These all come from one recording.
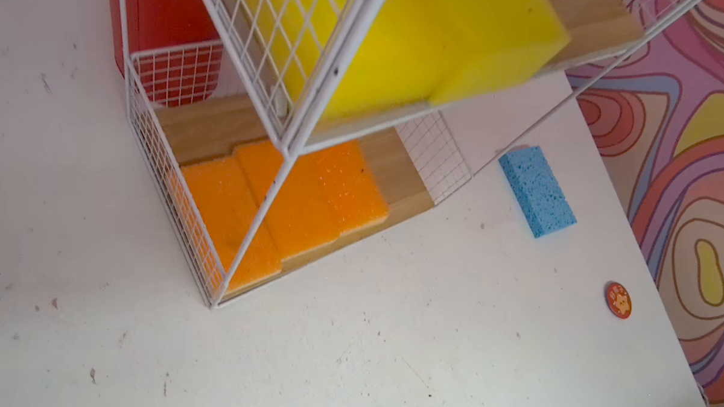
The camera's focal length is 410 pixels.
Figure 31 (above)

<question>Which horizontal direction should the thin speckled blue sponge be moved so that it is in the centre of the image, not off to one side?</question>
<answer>left</answer>
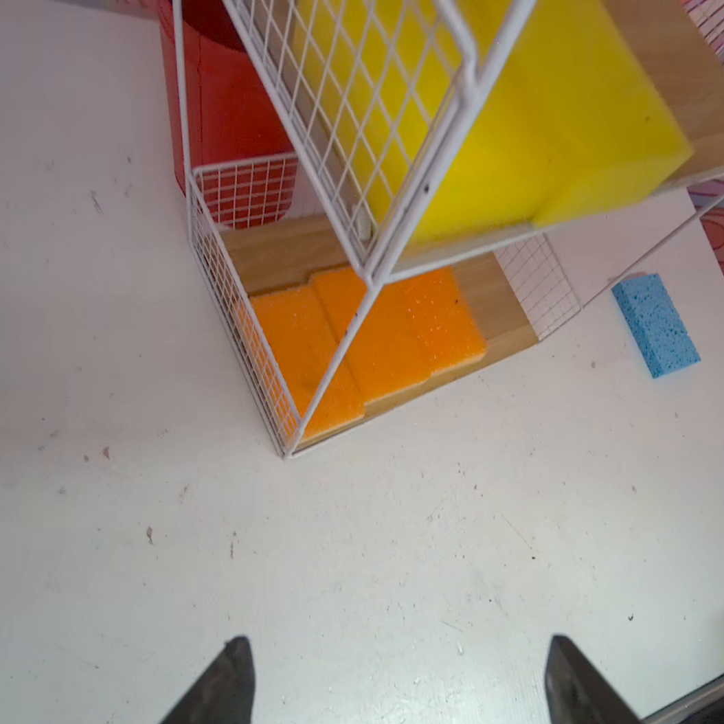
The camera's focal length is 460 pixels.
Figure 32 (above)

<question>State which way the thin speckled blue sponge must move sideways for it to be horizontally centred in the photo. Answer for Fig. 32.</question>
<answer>left</answer>
